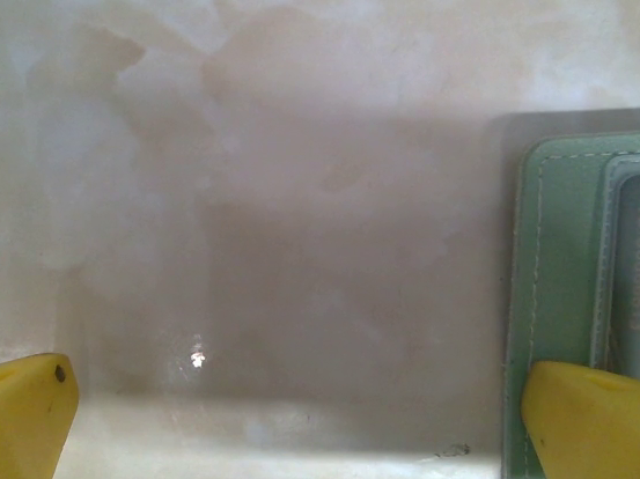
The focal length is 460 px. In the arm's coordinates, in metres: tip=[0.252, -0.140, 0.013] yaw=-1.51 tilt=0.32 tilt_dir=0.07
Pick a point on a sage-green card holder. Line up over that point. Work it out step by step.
Sage-green card holder: pixel (594, 256)
Where the gripper would land: (300, 372)
Error right in the image ≈ 0.055 m
Error up in the image ≈ 0.029 m
Image right, in the arm's axes = (cos(yaw), sin(yaw)) = (cos(-1.51), sin(-1.51)) = (0.061, -0.998)
Image up, in the arm's axes = (-sin(yaw), cos(yaw)) = (0.998, 0.061)
Move = error right × image right + error up × image up = 0.055 × (0.061, -0.998) + 0.029 × (0.998, 0.061) = (0.032, -0.053) m
Goal = tip + move = (0.252, -0.140) + (0.032, -0.053) = (0.284, -0.193) m
Distance to move = √(0.032² + (-0.053)²) = 0.062 m
Already lined up (within 0.02 m)? 0.062 ≥ 0.02, so no
